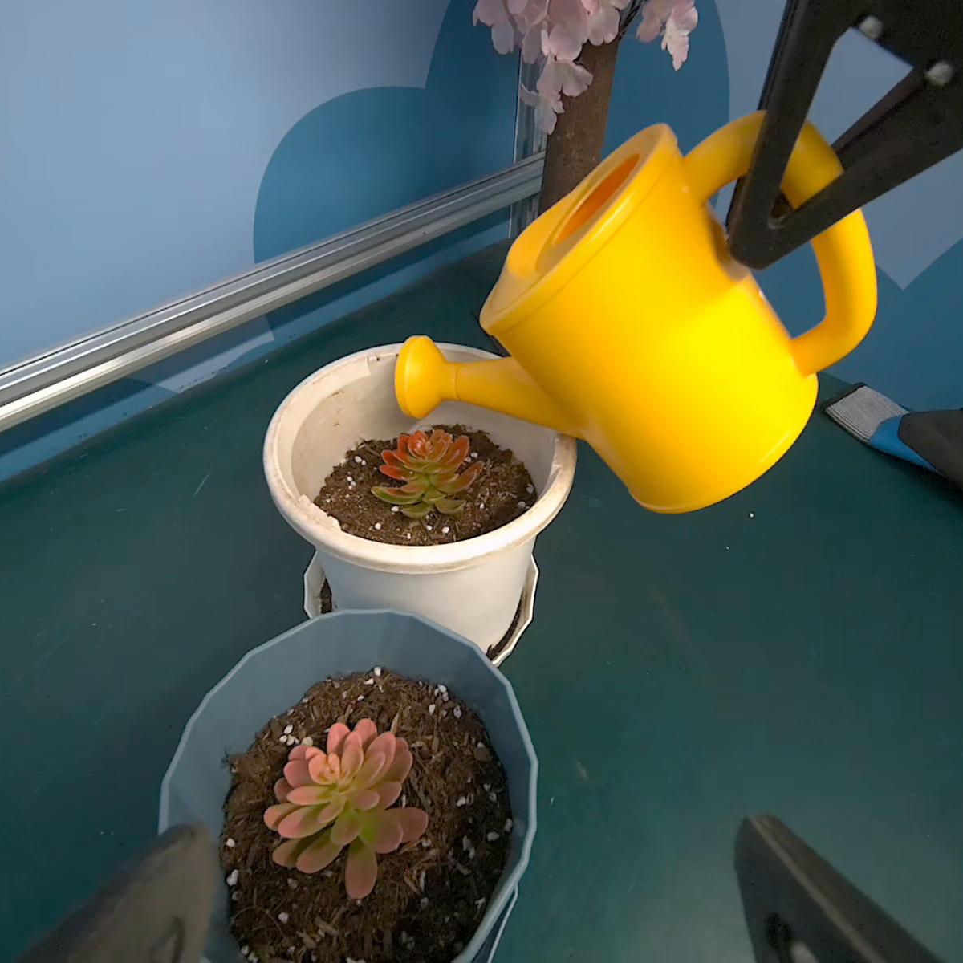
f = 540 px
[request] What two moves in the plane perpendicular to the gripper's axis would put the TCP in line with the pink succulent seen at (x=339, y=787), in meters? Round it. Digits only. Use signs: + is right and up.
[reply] [-0.06, -0.10]
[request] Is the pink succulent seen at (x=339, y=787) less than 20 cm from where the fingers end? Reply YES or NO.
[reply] YES
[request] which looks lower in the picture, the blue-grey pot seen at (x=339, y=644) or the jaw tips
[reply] the jaw tips
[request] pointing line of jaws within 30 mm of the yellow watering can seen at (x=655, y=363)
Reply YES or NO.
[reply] NO
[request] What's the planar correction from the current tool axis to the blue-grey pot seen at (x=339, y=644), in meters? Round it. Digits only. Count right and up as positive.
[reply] [-0.06, -0.07]
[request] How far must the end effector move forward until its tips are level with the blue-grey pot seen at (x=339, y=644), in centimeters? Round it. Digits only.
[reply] 14
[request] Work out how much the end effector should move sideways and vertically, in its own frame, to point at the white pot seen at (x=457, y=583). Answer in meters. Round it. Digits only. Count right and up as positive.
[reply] [-0.01, -0.06]
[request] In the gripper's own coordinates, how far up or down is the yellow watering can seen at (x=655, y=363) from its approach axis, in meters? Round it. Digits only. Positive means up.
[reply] 0.04
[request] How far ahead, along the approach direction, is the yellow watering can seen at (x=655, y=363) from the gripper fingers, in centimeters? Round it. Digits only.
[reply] 14
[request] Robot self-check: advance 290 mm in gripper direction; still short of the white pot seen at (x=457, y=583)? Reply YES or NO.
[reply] NO
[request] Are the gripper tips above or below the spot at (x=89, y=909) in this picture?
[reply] above
